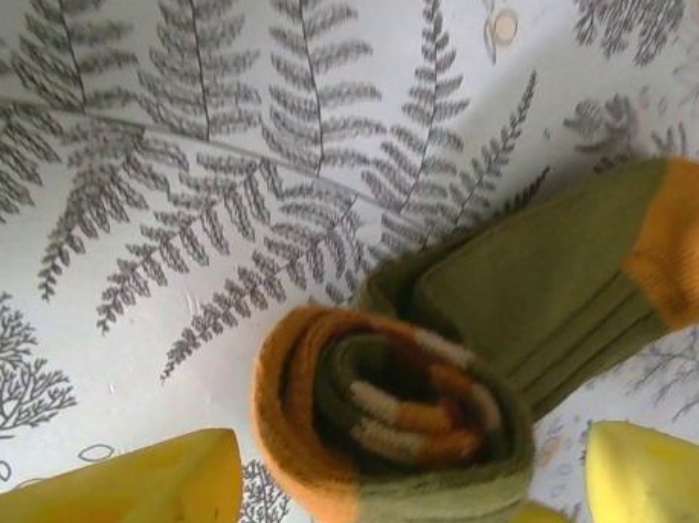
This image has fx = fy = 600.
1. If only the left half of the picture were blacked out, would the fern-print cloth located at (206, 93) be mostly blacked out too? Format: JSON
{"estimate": "yes"}
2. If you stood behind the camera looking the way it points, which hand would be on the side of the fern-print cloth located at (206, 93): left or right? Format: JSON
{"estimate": "left"}
